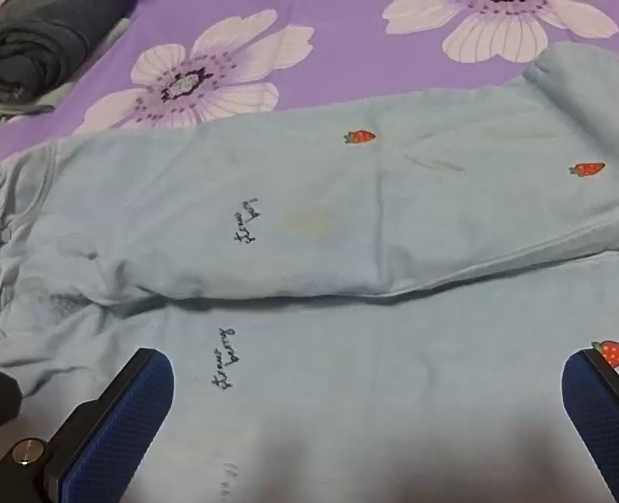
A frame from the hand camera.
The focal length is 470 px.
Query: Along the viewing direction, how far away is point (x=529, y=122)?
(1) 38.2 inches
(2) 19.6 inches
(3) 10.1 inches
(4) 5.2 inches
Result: 3
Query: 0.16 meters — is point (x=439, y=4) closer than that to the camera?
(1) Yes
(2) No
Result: 2
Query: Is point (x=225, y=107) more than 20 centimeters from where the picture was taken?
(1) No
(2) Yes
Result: 2
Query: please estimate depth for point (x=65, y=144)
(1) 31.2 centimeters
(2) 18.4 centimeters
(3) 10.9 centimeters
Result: 1
